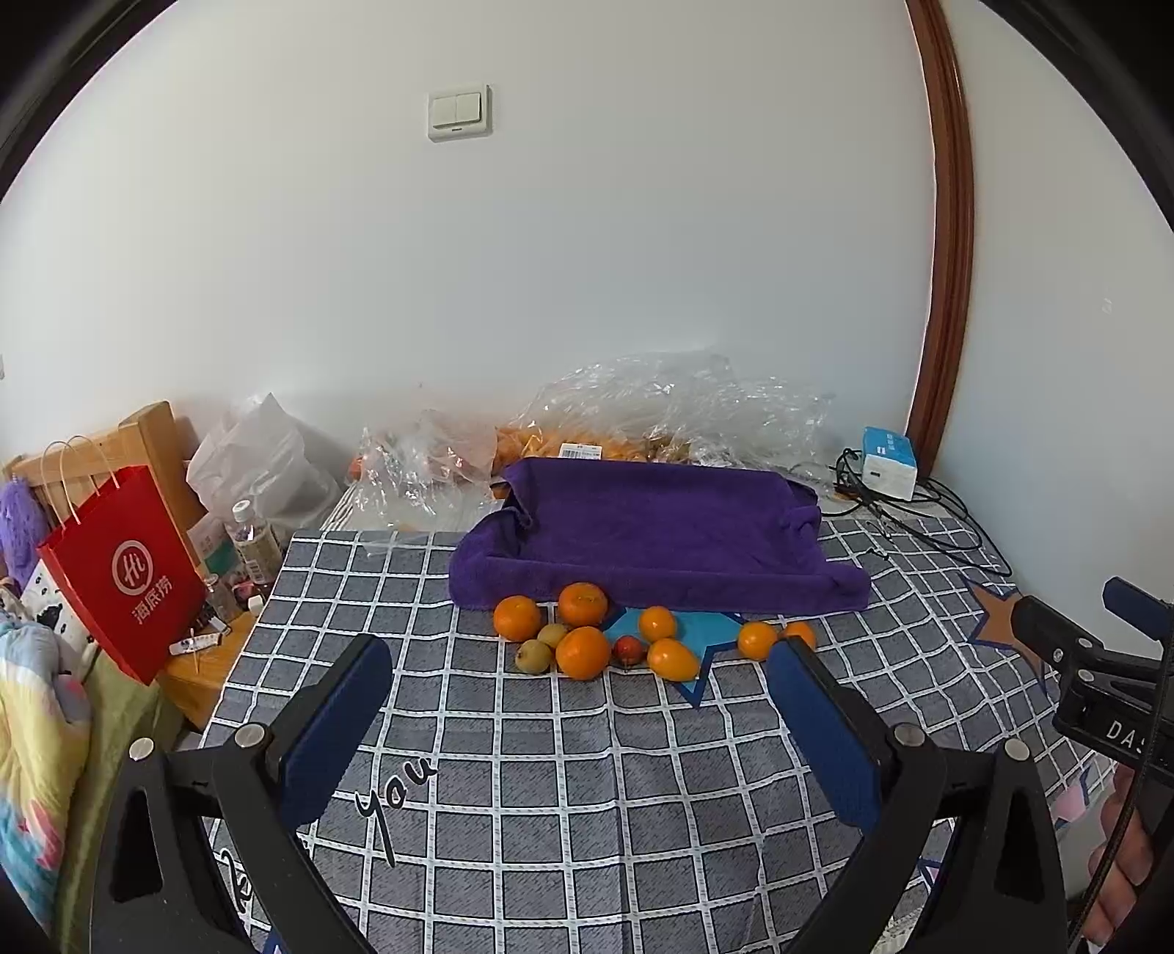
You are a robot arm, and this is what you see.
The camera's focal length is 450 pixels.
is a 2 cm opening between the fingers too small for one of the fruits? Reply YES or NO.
YES.
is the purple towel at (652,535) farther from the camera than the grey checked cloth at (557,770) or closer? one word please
farther
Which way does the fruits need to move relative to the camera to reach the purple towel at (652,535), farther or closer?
farther
